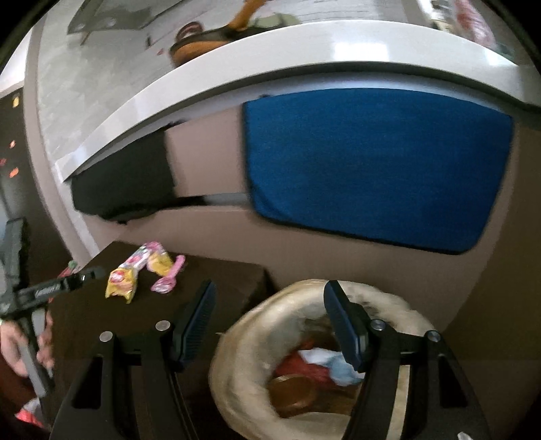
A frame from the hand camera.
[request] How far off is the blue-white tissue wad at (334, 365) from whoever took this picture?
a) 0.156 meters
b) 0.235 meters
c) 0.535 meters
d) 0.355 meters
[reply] b) 0.235 meters
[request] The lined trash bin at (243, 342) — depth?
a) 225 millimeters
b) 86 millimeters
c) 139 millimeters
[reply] a) 225 millimeters
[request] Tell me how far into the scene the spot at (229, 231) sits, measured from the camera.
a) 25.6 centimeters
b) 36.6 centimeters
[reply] b) 36.6 centimeters
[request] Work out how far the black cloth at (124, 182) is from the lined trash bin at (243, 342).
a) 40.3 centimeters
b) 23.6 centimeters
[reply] a) 40.3 centimeters
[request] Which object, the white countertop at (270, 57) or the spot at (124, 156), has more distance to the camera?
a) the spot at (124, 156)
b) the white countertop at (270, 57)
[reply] a) the spot at (124, 156)
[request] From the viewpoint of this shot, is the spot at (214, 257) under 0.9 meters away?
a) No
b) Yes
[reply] b) Yes
